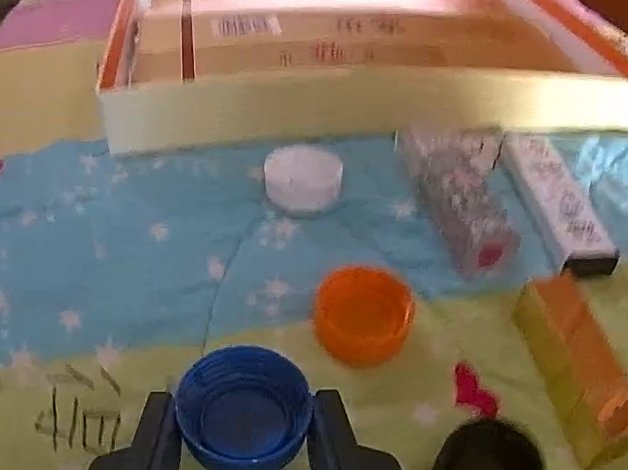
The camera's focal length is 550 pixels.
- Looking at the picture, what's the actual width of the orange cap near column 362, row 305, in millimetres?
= 30
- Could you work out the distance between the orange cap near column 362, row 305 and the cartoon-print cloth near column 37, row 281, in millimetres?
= 112
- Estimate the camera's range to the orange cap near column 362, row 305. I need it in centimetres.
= 16.6
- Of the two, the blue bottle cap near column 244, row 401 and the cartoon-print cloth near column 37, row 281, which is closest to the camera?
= blue bottle cap
